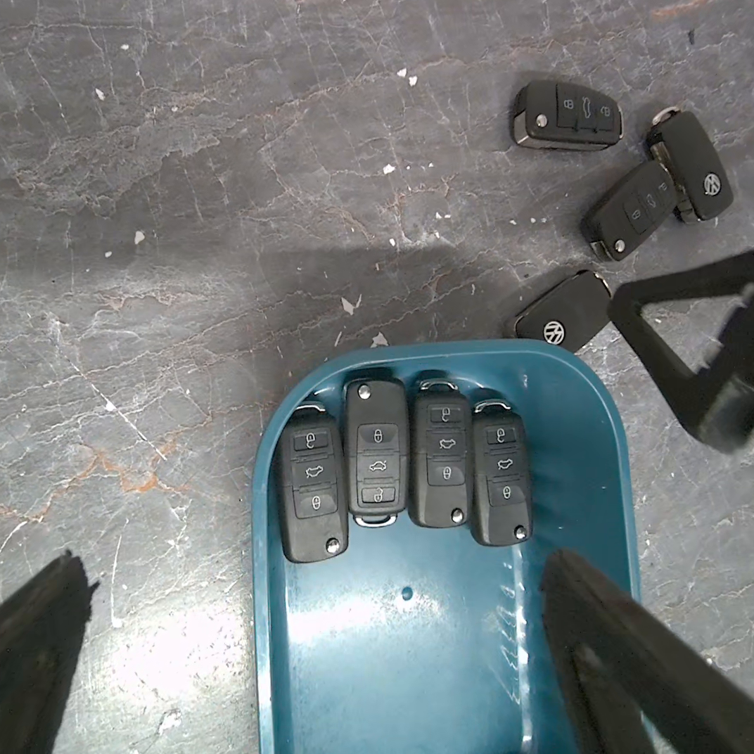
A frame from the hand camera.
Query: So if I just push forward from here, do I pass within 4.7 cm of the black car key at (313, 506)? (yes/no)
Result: No
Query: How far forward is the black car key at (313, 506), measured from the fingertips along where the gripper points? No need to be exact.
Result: The black car key at (313, 506) is 10 cm ahead.
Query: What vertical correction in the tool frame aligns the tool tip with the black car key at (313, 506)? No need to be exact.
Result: The up/down move of the end effector in its own frame that lines it up with the black car key at (313, 506) is 9 cm down.
